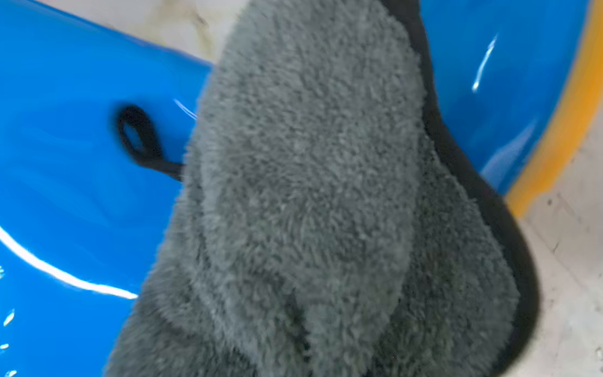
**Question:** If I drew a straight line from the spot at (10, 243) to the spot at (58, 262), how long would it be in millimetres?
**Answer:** 19 millimetres

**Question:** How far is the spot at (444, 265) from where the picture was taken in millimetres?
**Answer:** 93 millimetres

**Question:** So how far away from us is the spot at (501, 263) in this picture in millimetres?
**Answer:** 91 millimetres

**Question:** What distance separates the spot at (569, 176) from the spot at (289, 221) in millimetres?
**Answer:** 179 millimetres

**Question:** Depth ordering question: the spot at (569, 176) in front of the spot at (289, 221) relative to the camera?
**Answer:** No

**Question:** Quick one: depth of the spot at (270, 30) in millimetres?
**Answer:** 86 millimetres

